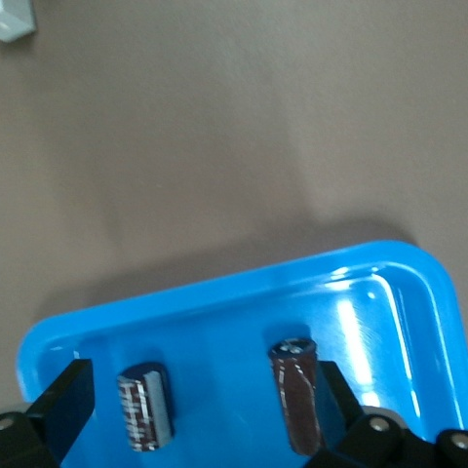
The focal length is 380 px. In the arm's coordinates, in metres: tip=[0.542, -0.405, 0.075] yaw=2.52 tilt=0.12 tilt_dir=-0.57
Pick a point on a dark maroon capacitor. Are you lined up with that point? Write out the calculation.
Dark maroon capacitor: at (143, 385)
Where the gripper would land: (227, 322)
Error right in the picture ≈ -0.048 m
Error up in the picture ≈ -0.032 m
Picture right, in the arm's axes = (cos(yaw), sin(yaw)) = (cos(2.52), sin(2.52)) = (-0.813, 0.582)
Picture up, in the arm's axes = (-sin(yaw), cos(yaw)) = (-0.582, -0.813)
Move = error right * picture right + error up * picture up = -0.048 * (-0.813, 0.582) + (-0.032) * (-0.582, -0.813) = (0.058, -0.002) m
Goal = tip + move = (0.542, -0.405) + (0.058, -0.002) = (0.600, -0.407) m
Length of the move = sqrt(0.058^2 + (-0.002)^2) = 0.058 m
Lined up (within 0.02 m)? 0.058 >= 0.02, so no
